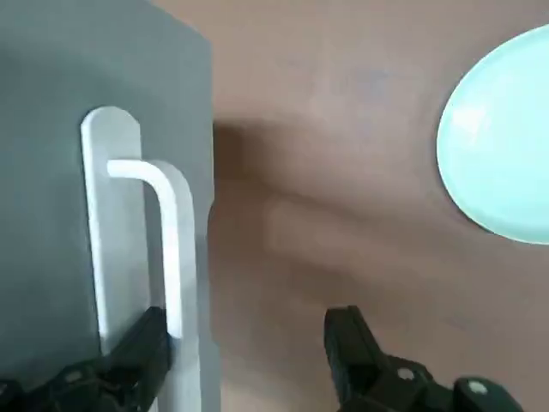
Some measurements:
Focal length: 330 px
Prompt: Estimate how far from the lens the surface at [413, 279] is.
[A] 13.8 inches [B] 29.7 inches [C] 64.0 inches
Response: A

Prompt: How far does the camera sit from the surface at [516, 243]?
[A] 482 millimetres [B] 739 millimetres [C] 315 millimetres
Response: C

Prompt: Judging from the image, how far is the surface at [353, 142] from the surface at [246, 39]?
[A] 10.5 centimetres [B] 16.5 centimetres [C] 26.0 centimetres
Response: B

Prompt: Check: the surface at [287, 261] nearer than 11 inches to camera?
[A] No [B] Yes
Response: A

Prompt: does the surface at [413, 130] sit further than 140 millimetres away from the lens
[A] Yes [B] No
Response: A

